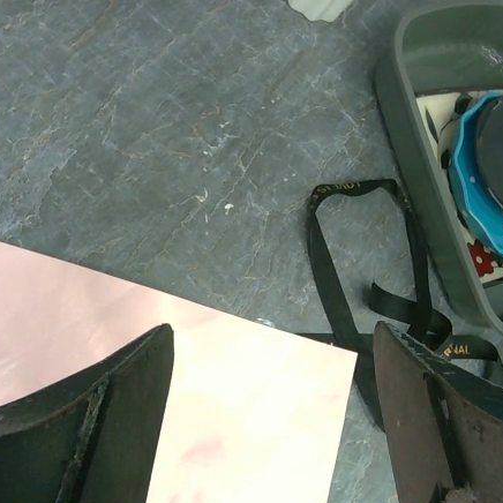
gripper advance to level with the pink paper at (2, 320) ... 98 millimeters.
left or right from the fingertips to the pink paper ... Left.
